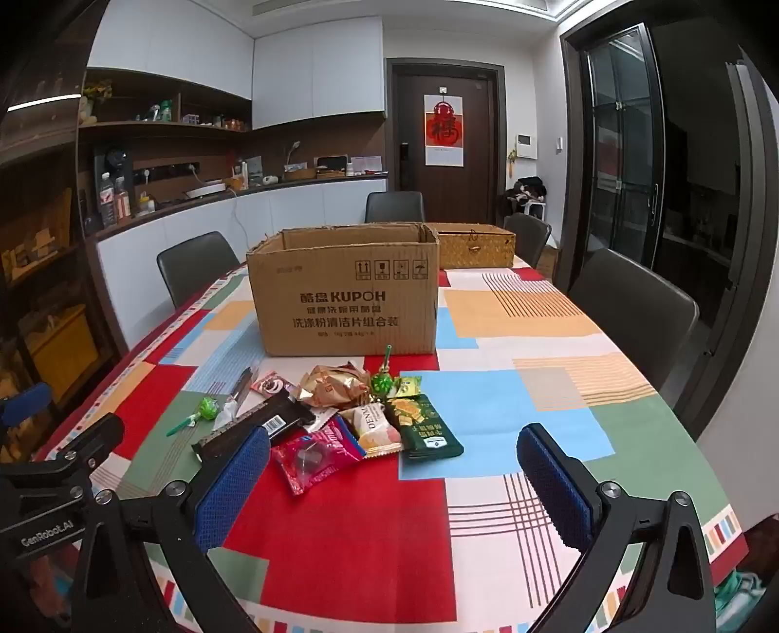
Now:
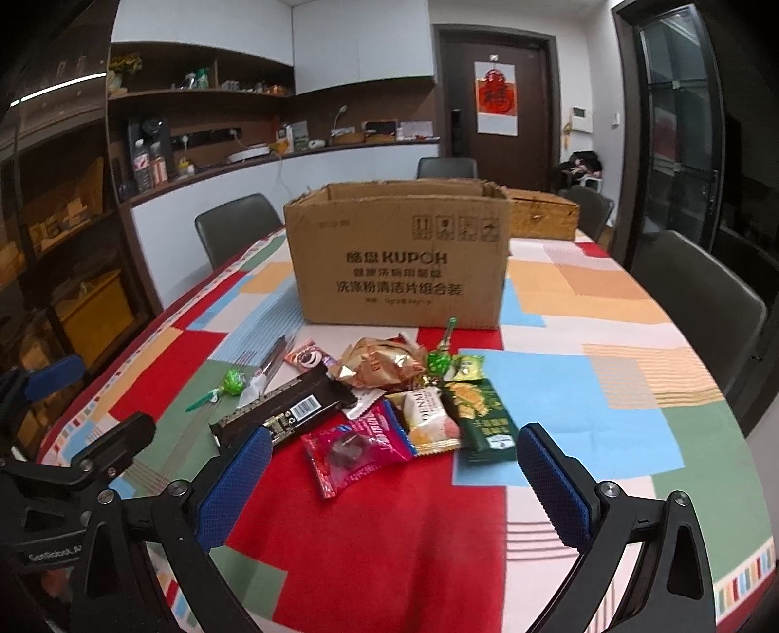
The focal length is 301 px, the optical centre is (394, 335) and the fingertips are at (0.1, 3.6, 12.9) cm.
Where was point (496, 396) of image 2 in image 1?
[431, 407]
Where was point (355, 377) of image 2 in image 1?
[312, 398]
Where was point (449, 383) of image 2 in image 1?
[391, 399]
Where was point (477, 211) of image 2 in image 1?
[409, 254]
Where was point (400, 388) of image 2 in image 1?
[350, 406]
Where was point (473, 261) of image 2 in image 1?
[407, 297]
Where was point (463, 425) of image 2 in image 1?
[403, 431]
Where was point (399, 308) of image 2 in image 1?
[347, 340]
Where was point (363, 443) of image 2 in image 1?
[322, 449]
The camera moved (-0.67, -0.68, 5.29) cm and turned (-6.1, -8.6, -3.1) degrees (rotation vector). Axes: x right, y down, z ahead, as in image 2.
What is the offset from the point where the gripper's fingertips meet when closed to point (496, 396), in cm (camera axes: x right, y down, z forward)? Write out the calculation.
In image 1: (431, 407)
Lens distortion: too large to triangulate
Depth by eye: about 24.0 cm
Right of the camera: about 8.6 cm
Down from the camera: about 5.1 cm
Offset = (right, down, depth) - fingertips = (8.6, 5.1, 24.0) - (0.1, 3.6, 12.9) = (8.5, 1.5, 11.1) cm
Would the fingertips close on that exact spot? no
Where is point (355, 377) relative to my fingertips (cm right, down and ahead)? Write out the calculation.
In image 1: (312, 398)
Lens distortion: too large to triangulate
Depth by eye: about 23.8 cm
Right of the camera = (x - centre x) * depth / focal length = (355 - 394) * 23.8 / 301 = -3.1 cm
Down from the camera = (y - centre y) * depth / focal length = (377 - 335) * 23.8 / 301 = 3.3 cm
Offset = (right, down, depth) - fingertips = (-3.1, 3.3, 23.8) - (0.1, 3.6, 12.9) = (-3.2, -0.3, 10.9) cm
Would the fingertips close on that exact spot? no
